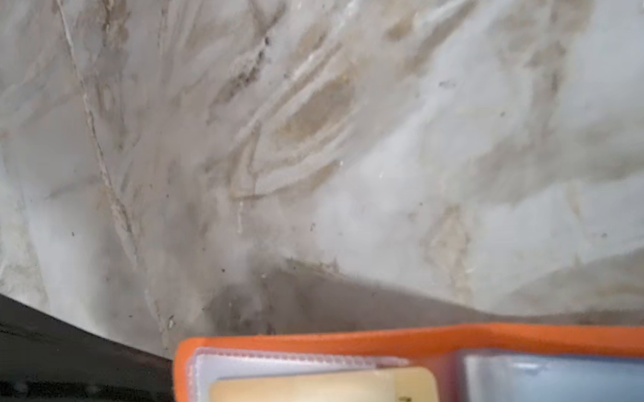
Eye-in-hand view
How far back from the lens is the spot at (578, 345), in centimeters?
Roughly 8.3 centimetres.
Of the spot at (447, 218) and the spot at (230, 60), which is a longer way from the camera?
The spot at (230, 60).
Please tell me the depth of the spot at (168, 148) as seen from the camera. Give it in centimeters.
Roughly 17.7 centimetres.
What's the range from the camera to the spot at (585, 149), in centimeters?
Roughly 8.8 centimetres.
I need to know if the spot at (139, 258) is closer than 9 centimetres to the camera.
Nope.
